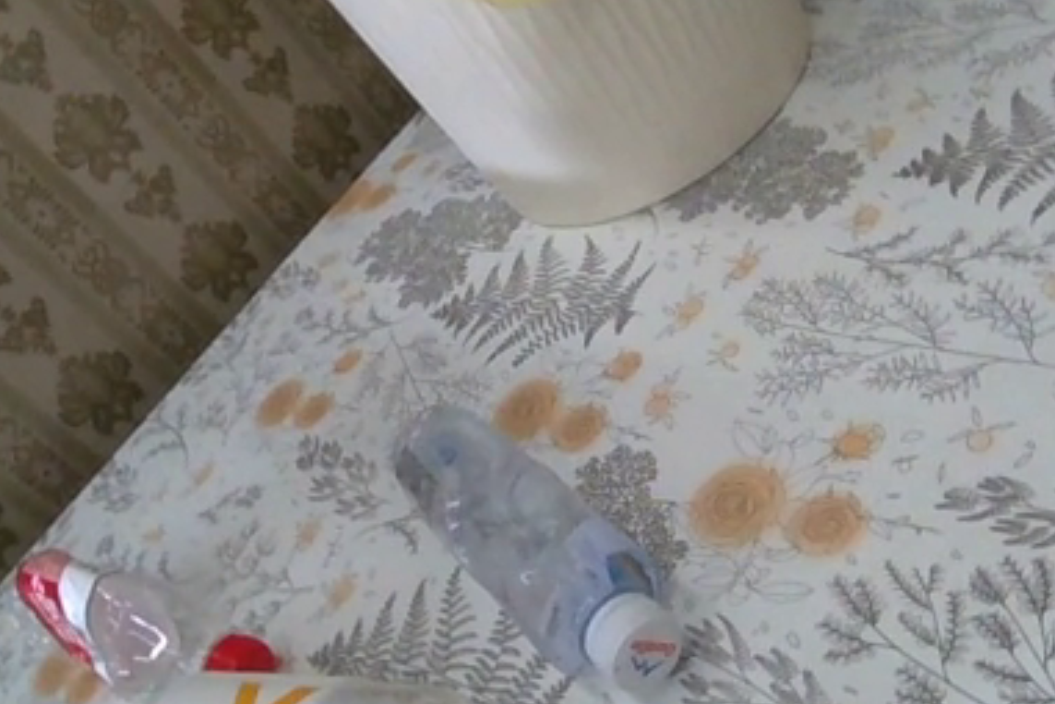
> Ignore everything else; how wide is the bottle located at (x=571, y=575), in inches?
About 2.0 in.
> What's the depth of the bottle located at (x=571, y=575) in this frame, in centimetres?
Close to 40.2 cm.
